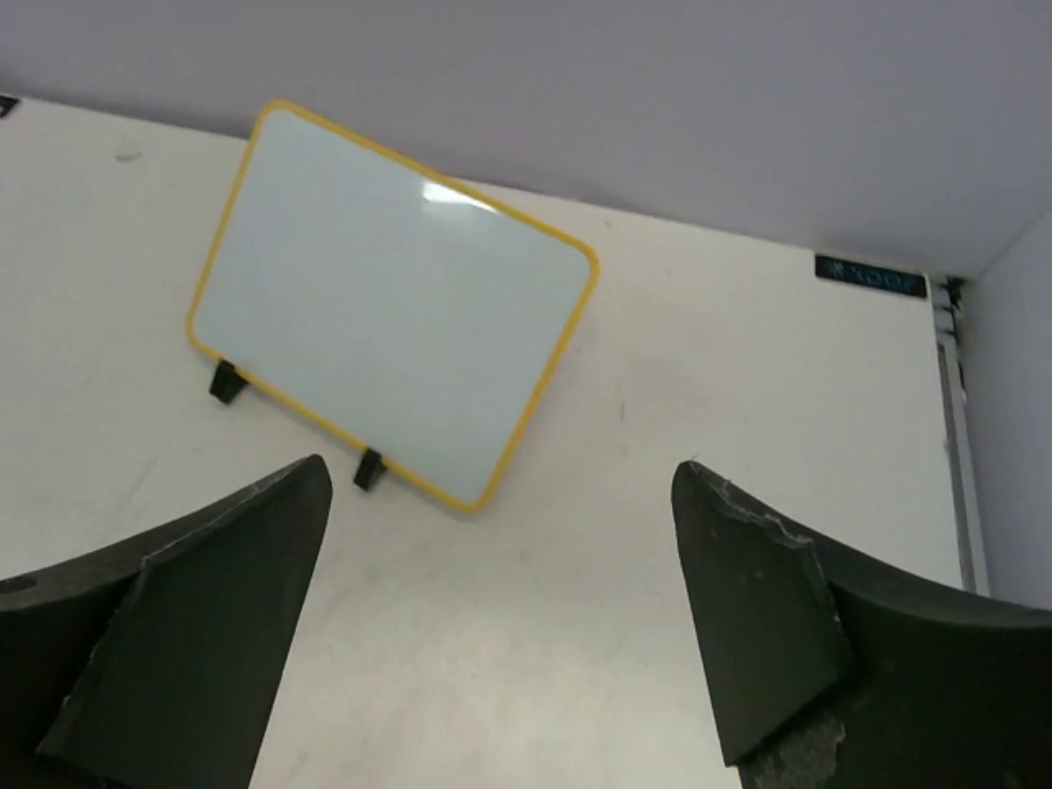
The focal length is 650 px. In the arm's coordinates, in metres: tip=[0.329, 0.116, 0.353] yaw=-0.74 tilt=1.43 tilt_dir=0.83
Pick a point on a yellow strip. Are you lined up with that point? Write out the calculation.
Yellow strip: at (283, 398)
Spot straight below the gripper: (507, 683)
Offset right in the picture ≈ -0.185 m
Offset up in the picture ≈ 0.207 m
Picture right, in the arm's axes = (cos(yaw), sin(yaw)) = (cos(-0.74), sin(-0.74)) = (0.738, -0.674)
Picture up, in the arm's axes = (-sin(yaw), cos(yaw)) = (0.674, 0.738)
Move = offset right × picture right + offset up × picture up = -0.185 × (0.738, -0.674) + 0.207 × (0.674, 0.738) = (0.003, 0.277) m
New position = tip + move = (0.329, 0.116) + (0.003, 0.277) = (0.332, 0.393) m
Length of the move = √(0.003² + 0.277²) = 0.277 m
Lined up (within 0.02 m)? 0.277 ≥ 0.02, so no
